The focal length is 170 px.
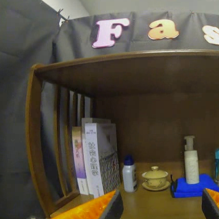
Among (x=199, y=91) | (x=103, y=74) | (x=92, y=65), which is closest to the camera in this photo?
(x=92, y=65)

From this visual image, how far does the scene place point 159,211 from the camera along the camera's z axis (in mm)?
318

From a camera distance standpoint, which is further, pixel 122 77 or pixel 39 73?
pixel 122 77

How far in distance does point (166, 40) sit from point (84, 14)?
1.864 metres

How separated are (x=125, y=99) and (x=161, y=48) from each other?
76.0 cm

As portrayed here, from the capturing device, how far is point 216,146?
1.650 ft

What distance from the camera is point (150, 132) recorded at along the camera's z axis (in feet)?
1.922

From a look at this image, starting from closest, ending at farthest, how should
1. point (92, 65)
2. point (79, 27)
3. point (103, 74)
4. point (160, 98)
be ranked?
point (92, 65)
point (103, 74)
point (160, 98)
point (79, 27)

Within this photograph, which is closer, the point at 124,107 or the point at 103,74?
the point at 103,74

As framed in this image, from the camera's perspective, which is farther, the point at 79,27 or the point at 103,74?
the point at 79,27

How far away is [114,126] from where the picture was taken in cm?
56.5

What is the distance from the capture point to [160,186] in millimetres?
442

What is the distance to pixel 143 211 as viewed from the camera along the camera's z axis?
0.337 m

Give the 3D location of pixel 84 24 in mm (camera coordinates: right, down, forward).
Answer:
(-274, -836, 1306)

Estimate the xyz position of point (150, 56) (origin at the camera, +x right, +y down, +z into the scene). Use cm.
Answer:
(6.6, -10.6, 27.5)

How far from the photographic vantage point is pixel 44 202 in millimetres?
307

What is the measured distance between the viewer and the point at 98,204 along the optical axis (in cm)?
11.8

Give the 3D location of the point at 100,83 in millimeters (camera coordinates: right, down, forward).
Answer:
(-27, -79, 454)

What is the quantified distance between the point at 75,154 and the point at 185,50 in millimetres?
413

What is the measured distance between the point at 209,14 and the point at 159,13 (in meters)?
0.475

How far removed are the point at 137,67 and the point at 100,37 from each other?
1083 mm

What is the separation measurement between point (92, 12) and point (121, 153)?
2.819 metres

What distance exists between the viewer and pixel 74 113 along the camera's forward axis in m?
0.509
